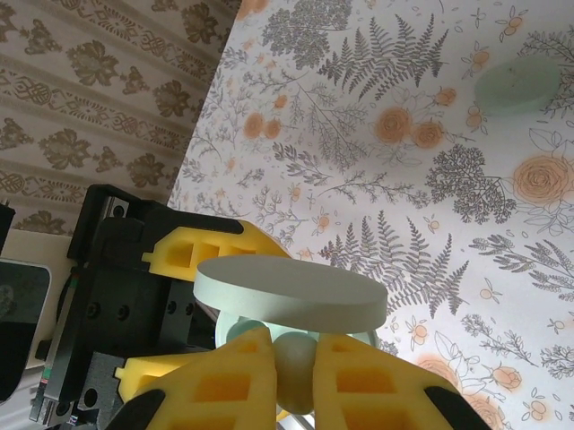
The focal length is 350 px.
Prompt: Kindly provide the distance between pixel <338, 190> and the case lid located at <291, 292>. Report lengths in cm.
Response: 32 cm

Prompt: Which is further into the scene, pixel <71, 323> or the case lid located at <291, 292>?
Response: pixel <71, 323>

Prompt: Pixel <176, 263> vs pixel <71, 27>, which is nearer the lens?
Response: pixel <176, 263>

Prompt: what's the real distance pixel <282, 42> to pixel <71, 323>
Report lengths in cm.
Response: 47 cm

